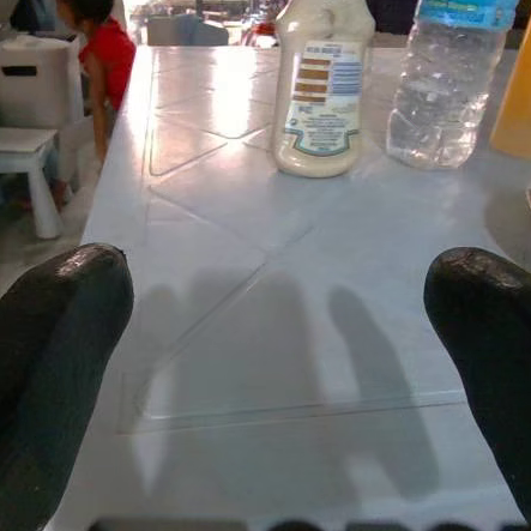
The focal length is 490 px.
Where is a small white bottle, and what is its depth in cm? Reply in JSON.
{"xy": [325, 25], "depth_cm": 27.7}
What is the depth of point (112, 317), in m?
0.09
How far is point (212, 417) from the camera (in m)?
0.16
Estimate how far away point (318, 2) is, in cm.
27.4
